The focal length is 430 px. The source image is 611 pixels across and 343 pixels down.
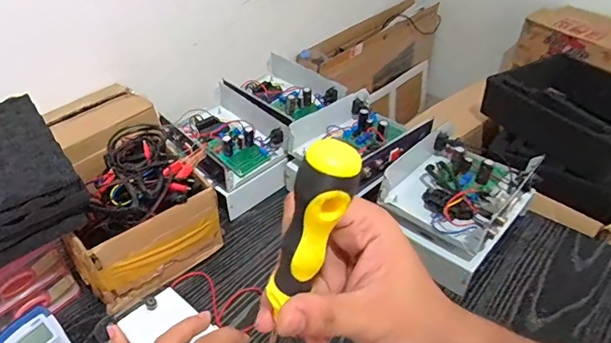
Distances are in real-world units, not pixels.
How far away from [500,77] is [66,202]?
77.5cm

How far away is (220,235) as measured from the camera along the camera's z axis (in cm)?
68.1

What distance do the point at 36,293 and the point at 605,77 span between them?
41.26 inches

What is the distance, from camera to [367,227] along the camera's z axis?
0.264 meters

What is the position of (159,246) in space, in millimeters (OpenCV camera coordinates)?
(-206, 106, 585)

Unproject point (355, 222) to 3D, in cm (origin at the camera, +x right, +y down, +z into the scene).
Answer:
(2.7, 3.0, 26.4)

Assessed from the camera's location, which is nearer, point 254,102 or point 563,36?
point 254,102

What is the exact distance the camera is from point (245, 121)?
809mm

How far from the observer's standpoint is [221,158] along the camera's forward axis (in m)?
0.743

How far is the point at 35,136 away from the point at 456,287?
607mm

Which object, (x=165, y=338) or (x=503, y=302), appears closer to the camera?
(x=165, y=338)

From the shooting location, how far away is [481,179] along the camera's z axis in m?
0.703

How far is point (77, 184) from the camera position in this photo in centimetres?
50.7

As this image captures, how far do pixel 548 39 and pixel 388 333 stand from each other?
178.6 cm

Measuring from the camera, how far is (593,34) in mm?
1652

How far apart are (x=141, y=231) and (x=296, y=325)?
392mm

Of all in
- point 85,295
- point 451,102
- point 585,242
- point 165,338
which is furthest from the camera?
point 451,102

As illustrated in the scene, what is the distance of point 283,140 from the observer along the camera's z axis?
763 millimetres

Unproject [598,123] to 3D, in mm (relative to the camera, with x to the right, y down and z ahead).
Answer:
(469, -79, 798)

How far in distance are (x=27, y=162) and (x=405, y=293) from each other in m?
0.468

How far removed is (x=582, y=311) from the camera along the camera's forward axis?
64.4 centimetres

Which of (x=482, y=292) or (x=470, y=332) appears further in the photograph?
(x=482, y=292)

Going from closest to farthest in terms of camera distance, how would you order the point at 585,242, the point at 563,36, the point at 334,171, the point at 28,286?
1. the point at 334,171
2. the point at 28,286
3. the point at 585,242
4. the point at 563,36
